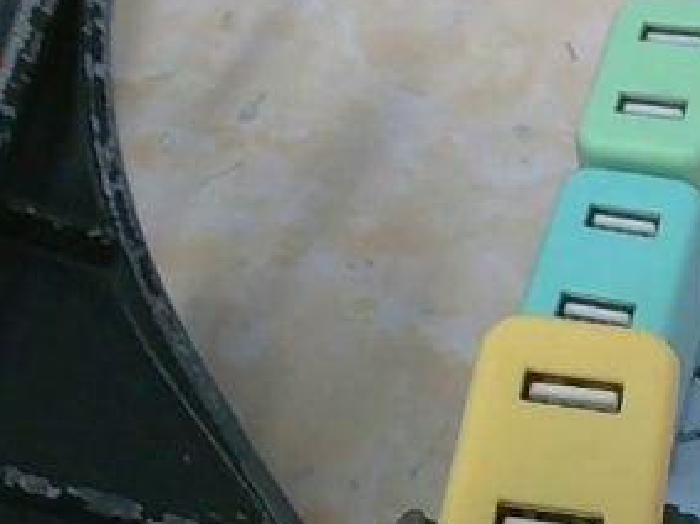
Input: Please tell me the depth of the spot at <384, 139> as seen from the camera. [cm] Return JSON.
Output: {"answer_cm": 30}
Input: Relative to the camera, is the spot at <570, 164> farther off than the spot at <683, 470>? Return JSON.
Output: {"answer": true}
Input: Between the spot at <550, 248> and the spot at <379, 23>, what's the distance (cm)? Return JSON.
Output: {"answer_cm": 17}
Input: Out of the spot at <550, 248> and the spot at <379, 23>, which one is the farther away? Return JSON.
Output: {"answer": "spot at <379, 23>"}
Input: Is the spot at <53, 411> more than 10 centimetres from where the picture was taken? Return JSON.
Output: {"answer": true}
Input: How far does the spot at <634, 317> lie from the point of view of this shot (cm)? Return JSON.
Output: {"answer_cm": 16}
